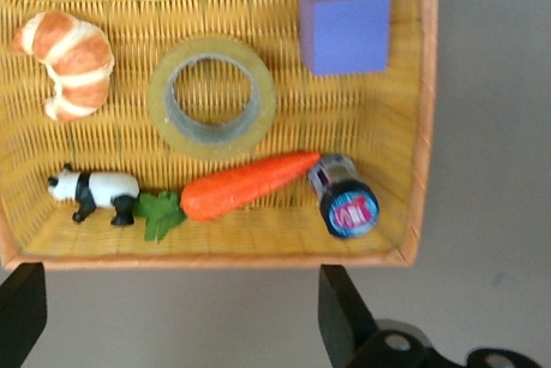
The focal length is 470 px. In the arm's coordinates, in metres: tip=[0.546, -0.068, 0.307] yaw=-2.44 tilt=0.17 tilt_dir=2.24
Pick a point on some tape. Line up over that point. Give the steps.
Tape: at (198, 140)
Where the gripper would land: (202, 101)
Offset right in the picture ≈ -0.002 m
Offset up in the picture ≈ -0.026 m
Picture right, in the arm's axes = (cos(yaw), sin(yaw)) = (cos(-2.44), sin(-2.44)) = (-0.764, -0.645)
Picture up, in the arm's axes = (-sin(yaw), cos(yaw)) = (0.645, -0.764)
Move = offset right × picture right + offset up × picture up = -0.002 × (-0.764, -0.645) + (-0.026) × (0.645, -0.764) = (-0.015, 0.021) m
Goal = tip + move = (0.546, -0.068) + (-0.015, 0.021) = (0.531, -0.047) m
Length of the move = √((-0.015)² + 0.021²) = 0.026 m
Lined up before the move (within 0.02 m)? 0.026 ≥ 0.02, so no
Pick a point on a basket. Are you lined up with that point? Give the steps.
Basket: at (153, 1)
Where the gripper would land: (202, 101)
Offset right in the picture ≈ -0.044 m
Offset up in the picture ≈ 0.096 m
Picture right, in the arm's axes = (cos(yaw), sin(yaw)) = (cos(-2.44), sin(-2.44)) = (-0.764, -0.645)
Picture up, in the arm's axes = (-sin(yaw), cos(yaw)) = (0.645, -0.764)
Move = offset right × picture right + offset up × picture up = -0.044 × (-0.764, -0.645) + 0.096 × (0.645, -0.764) = (0.096, -0.045) m
Goal = tip + move = (0.546, -0.068) + (0.096, -0.045) = (0.642, -0.113) m
Length of the move = √(0.096² + (-0.045)²) = 0.106 m
Lined up (within 0.02 m)? 0.106 ≥ 0.02, so no
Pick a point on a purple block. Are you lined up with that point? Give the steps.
Purple block: at (345, 27)
Where the gripper would land: (202, 101)
Offset right in the picture ≈ 0.118 m
Offset up in the picture ≈ 0.074 m
Picture right, in the arm's axes = (cos(yaw), sin(yaw)) = (cos(-2.44), sin(-2.44)) = (-0.764, -0.645)
Picture up, in the arm's axes = (-sin(yaw), cos(yaw)) = (0.645, -0.764)
Move = offset right × picture right + offset up × picture up = 0.118 × (-0.764, -0.645) + 0.074 × (0.645, -0.764) = (-0.042, -0.133) m
Goal = tip + move = (0.546, -0.068) + (-0.042, -0.133) = (0.504, -0.201) m
Length of the move = √((-0.042)² + (-0.133)²) = 0.139 m
Lined up (within 0.02 m)? 0.139 ≥ 0.02, so no
